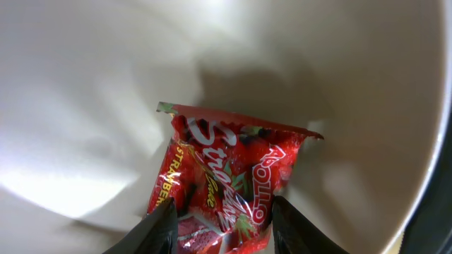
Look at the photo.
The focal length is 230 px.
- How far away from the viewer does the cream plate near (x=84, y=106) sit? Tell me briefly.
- Estimated at 0.090 m.
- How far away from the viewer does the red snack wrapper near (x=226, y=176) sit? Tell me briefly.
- Estimated at 0.078 m.
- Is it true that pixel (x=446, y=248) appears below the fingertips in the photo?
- Yes.
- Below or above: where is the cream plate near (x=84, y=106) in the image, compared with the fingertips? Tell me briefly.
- In the image, the cream plate near (x=84, y=106) is above the fingertips.
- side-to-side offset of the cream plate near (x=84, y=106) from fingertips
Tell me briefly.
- Around 0.056 m to the left.
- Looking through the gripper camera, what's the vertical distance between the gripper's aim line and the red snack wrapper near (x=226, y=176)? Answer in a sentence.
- You need 0.023 m up.
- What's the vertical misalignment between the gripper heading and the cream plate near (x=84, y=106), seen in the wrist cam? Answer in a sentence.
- Moving 0.040 m up aligns it.
